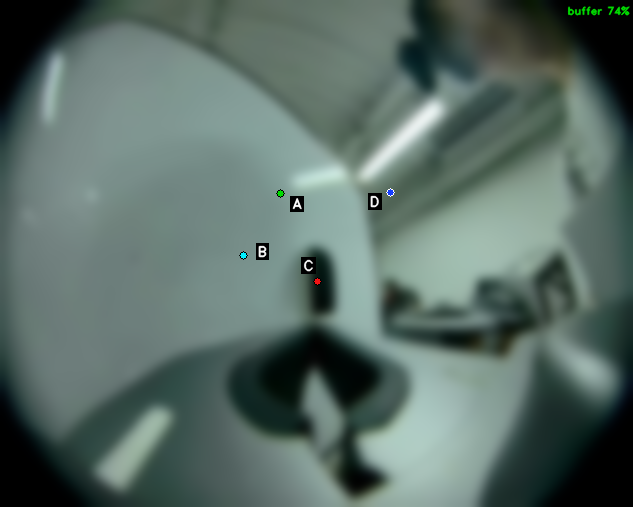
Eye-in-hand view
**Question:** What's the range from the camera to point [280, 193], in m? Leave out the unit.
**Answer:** 0.247

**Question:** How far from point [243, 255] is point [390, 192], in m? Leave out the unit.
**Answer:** 2.383

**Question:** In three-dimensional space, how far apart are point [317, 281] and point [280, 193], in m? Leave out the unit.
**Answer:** 0.163

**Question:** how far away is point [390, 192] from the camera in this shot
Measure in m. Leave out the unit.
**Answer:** 2.031

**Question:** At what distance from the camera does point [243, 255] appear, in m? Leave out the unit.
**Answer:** 0.172

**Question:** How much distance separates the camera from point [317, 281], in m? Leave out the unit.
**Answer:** 0.232

